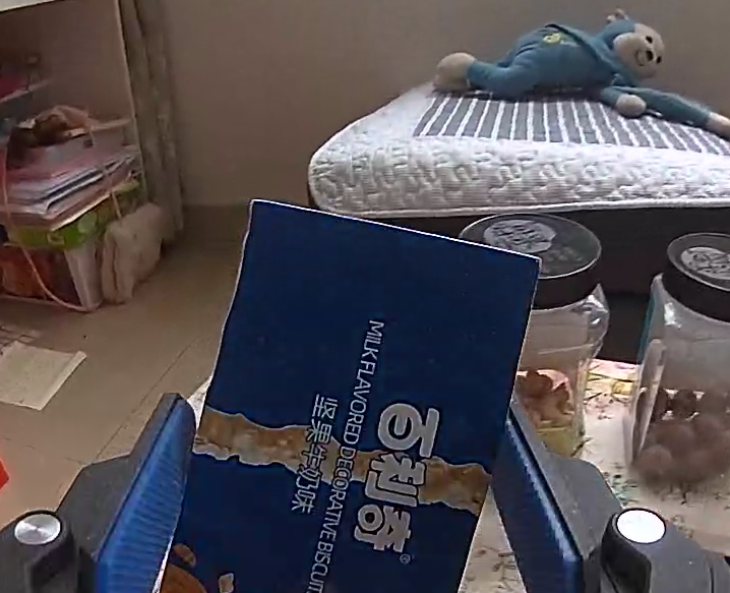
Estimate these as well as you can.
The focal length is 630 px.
Is the spot at [487, 209] at a shallower depth than the biscuit box at [352, 453]? Return a boolean.
False
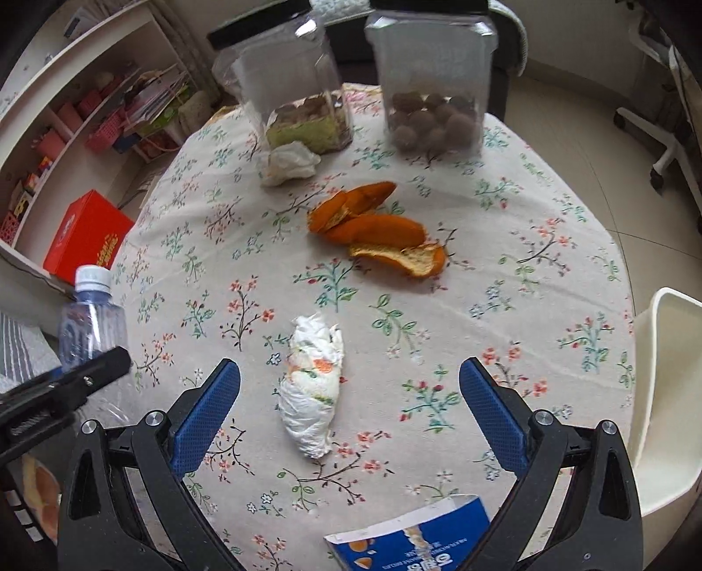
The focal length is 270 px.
Is the spot at [435, 312] at a shallower depth than the crumpled printed tissue wad at [313, 387]? Return a boolean.
False
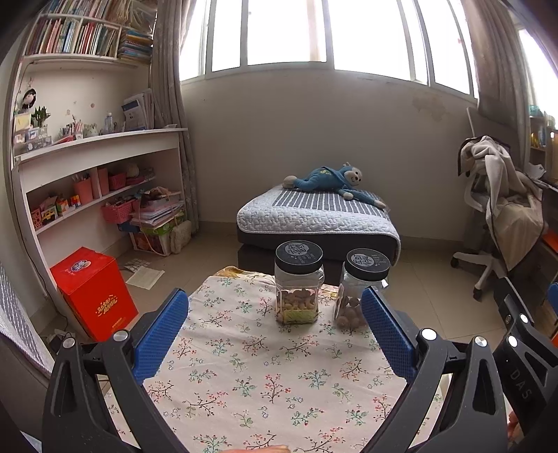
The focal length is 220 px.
Is the spot at [363, 287] at a shallower depth than the floral table at [243, 383]? Return a boolean.
False
